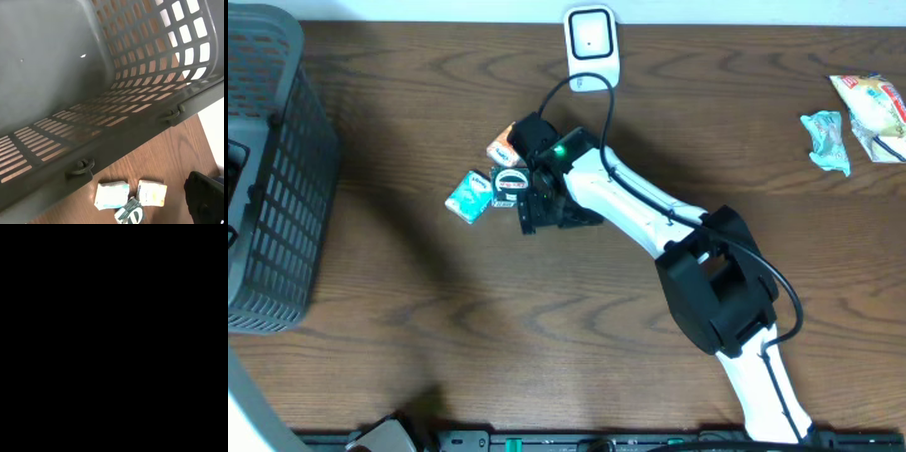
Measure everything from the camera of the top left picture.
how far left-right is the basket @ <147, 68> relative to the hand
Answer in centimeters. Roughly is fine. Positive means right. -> 11
